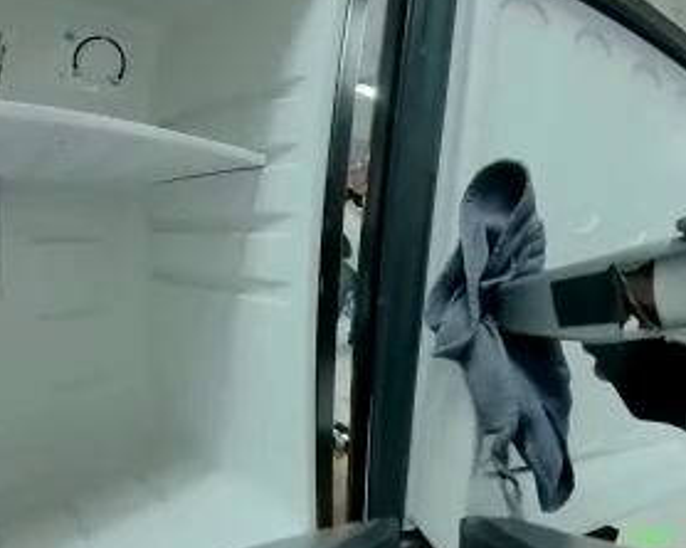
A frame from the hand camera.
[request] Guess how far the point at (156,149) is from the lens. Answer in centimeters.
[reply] 19.7 centimeters
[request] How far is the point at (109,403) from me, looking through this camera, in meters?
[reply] 0.319 meters
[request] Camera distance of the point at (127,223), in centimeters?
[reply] 32.9 centimeters
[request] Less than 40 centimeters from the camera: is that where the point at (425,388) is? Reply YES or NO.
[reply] YES
